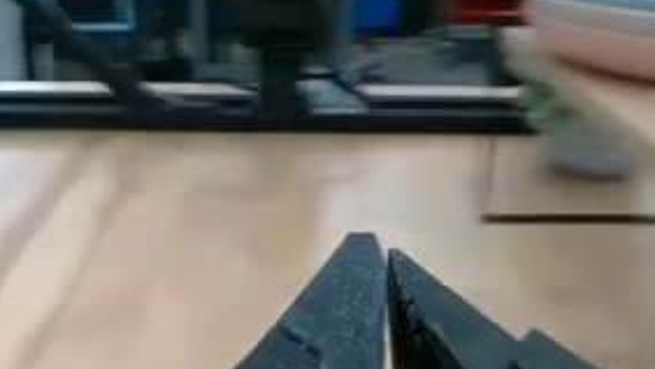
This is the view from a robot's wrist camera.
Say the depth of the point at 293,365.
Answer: 2.7 inches
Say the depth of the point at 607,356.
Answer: 16.6 inches
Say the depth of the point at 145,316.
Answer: 17.3 inches
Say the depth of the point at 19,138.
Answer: 28.3 inches
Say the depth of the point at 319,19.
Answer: 28.1 inches
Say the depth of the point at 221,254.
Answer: 20.3 inches
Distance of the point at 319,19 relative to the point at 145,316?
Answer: 14.7 inches
